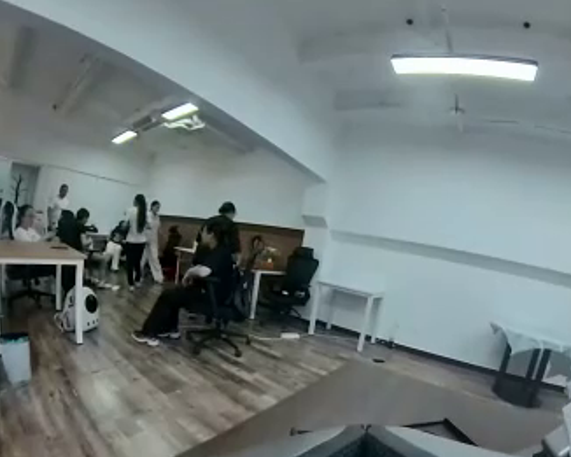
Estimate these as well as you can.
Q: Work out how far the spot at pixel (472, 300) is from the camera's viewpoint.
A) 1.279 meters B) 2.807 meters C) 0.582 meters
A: B
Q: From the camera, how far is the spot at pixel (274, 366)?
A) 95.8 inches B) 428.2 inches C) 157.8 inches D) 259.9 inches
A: A
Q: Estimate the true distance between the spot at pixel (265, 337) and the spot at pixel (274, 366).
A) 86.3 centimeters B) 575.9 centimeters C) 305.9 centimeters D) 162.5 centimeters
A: A
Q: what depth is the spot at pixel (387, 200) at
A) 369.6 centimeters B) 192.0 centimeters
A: A
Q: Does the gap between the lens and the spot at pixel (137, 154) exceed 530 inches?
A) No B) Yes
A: A
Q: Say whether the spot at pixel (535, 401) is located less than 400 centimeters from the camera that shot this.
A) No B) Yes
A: B
